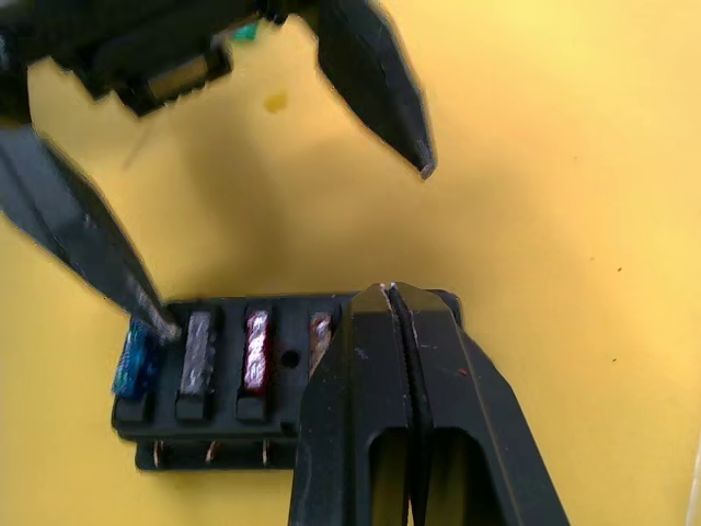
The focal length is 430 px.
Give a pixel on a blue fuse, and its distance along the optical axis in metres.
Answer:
(133, 361), 0.115 metres

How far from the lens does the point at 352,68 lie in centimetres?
12.5

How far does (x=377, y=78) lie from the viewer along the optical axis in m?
0.117

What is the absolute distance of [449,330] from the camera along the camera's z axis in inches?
2.83

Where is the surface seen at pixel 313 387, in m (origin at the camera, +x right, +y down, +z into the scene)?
(-0.005, 0.019, 0.064)

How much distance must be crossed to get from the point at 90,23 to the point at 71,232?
0.168ft

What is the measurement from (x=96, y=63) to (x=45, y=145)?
0.027m

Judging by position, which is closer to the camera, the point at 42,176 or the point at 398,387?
the point at 398,387

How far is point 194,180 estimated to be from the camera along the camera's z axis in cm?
17.7

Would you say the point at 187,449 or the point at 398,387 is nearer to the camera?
the point at 398,387

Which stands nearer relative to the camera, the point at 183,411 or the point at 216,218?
the point at 183,411

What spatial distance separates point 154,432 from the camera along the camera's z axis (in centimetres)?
11.4

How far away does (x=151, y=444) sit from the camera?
0.407 ft

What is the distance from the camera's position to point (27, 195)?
96 mm

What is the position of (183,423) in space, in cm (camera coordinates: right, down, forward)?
(-4.4, 4.3, 11.3)

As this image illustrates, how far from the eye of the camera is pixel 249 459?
0.123m

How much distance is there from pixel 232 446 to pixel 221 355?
0.027 m
